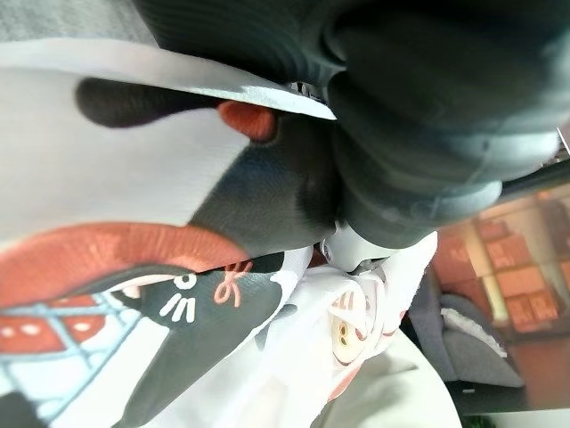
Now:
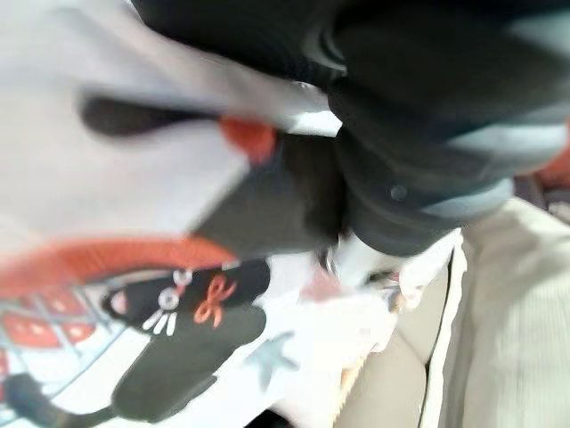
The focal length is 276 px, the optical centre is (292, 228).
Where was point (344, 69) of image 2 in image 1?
on the gripper
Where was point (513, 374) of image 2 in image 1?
out of view
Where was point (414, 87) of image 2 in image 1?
on the gripper
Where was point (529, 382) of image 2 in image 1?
out of view
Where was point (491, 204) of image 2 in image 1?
on the gripper
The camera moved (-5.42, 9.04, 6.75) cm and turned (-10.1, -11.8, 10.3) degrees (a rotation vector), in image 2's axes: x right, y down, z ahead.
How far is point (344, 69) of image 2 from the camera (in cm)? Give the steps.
In image 1: it moves with the camera, so can't triangulate
Depth ≈ 6.1 cm
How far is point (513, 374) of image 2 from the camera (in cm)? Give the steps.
In image 1: out of view, so can't triangulate
Depth ≈ 27.6 cm
